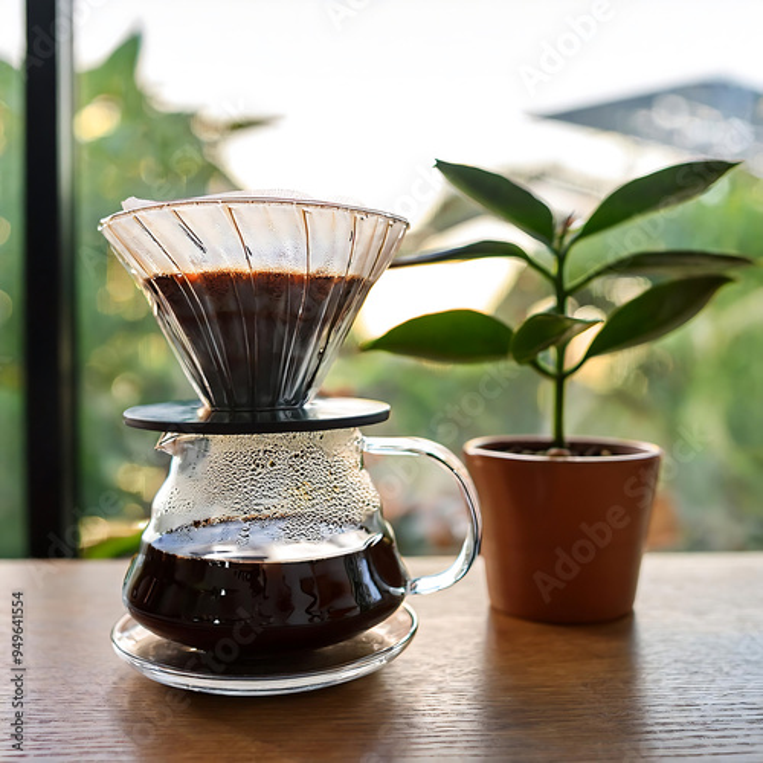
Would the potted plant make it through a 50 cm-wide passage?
yes
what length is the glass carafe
13.5 cm
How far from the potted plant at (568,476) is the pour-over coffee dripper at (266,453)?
14.5 cm
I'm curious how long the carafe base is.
10.8 cm
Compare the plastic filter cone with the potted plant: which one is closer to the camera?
the plastic filter cone
